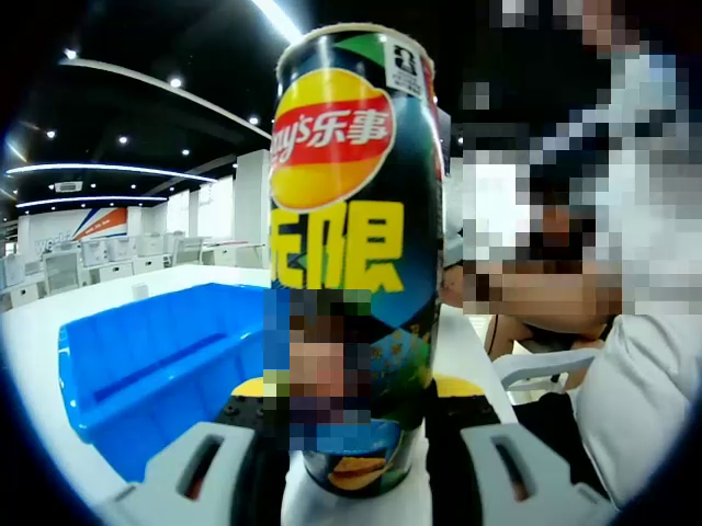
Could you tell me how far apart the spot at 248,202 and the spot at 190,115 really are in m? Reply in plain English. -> They're about 2.13 metres apart.
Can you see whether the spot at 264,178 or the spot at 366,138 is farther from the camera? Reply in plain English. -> It's the spot at 264,178.
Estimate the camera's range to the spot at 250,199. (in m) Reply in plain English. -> The spot at 250,199 sits about 4.03 metres away.
